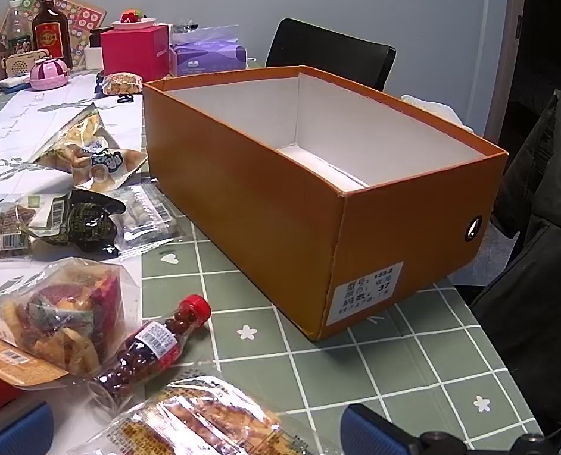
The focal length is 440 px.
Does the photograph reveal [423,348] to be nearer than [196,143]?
Yes

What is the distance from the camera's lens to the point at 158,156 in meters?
0.44

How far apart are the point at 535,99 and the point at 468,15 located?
2238mm

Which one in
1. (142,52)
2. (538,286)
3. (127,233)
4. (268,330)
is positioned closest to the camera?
(268,330)

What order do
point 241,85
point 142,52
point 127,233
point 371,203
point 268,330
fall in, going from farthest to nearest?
point 142,52 → point 241,85 → point 127,233 → point 268,330 → point 371,203

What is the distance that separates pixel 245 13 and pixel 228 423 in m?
1.14

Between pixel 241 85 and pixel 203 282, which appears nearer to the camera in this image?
pixel 203 282

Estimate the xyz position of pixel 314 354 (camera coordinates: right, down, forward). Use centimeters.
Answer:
(2.4, 8.4, 29.2)

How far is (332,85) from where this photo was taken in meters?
0.51

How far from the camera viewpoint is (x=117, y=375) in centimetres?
23.2

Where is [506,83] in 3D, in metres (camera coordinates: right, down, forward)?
(1.399, -0.913, 2.383)

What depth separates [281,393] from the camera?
26.1 centimetres

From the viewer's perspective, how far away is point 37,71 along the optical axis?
32.58 inches

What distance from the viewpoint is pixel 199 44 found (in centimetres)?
88.3

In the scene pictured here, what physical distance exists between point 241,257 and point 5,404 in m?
0.21

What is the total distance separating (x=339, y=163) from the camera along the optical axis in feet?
1.78

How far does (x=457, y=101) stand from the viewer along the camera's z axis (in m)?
1.43

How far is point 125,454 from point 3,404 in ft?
0.31

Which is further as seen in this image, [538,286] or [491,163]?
[538,286]

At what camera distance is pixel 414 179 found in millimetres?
275

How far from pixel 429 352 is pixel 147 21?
849 millimetres

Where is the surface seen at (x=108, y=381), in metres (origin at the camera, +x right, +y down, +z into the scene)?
(-0.096, 0.086, 0.228)

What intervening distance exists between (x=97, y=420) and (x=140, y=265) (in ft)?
0.50
